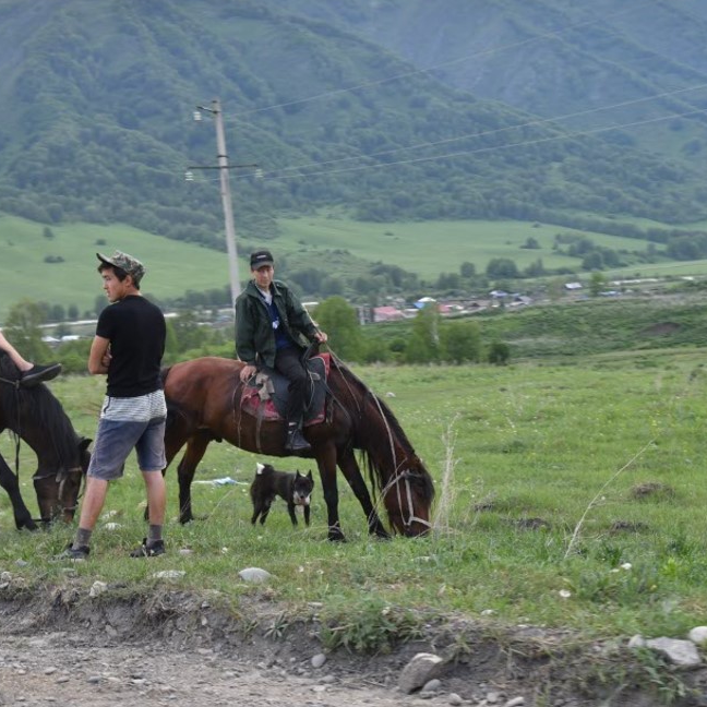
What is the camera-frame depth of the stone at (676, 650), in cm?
635.5
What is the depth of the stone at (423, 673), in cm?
682.0
